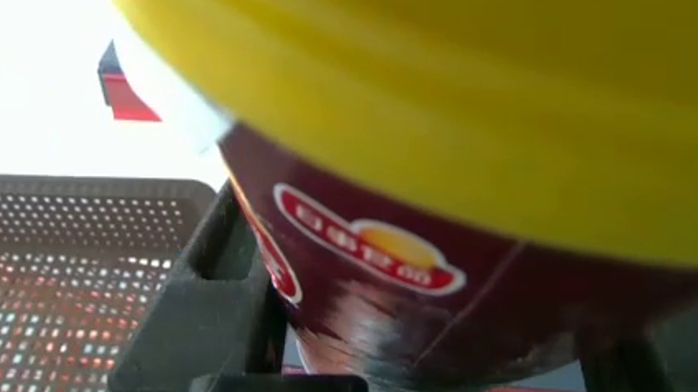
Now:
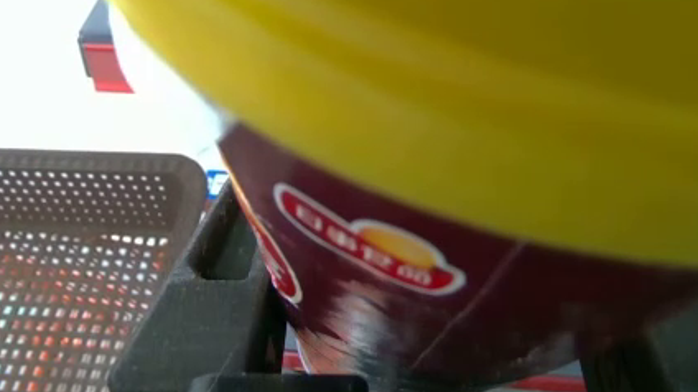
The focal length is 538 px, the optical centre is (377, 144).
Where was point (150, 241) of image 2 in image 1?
[166, 263]
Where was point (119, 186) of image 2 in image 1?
[136, 211]
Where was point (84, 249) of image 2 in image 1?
[103, 271]
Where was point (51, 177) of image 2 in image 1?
[72, 202]
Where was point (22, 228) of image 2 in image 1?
[43, 251]
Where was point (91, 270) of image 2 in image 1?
[109, 292]
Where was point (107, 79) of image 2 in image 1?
[127, 108]
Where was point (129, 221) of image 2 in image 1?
[145, 244]
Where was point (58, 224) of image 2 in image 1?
[77, 248]
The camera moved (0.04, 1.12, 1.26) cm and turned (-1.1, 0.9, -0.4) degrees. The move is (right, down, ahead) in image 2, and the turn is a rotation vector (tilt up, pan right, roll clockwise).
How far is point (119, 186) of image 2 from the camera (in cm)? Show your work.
Same point in image 1: (136, 211)
Lens distortion: small
Without the rotation = (136, 211) rotated by (1.1, -0.9, 0.4) degrees = (126, 199)
Disparity in y = 199 - 186 = 13 px
Pixels from centre = 199 - 144 = 55 px
Depth = (focal length * move down - pixels from centre * move ahead) / disparity = (538 * 1.12 - 55 * 1.26) / 13 = (602.56 - 69.3) / 13 = 533.26 / 13 = 41.0 cm
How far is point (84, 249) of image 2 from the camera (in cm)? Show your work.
Same point in image 1: (103, 271)
Lens distortion: small
Without the rotation = (103, 271) rotated by (1.1, -0.9, 0.4) degrees = (93, 259)
Disparity in y = 259 - 249 = 10 px
Pixels from centre = 259 - 144 = 115 px
Depth = (focal length * move down - pixels from centre * move ahead) / disparity = (538 * 1.12 - 115 * 1.26) / 10 = (602.56 - 144.9) / 10 = 457.66 / 10 = 45.8 cm
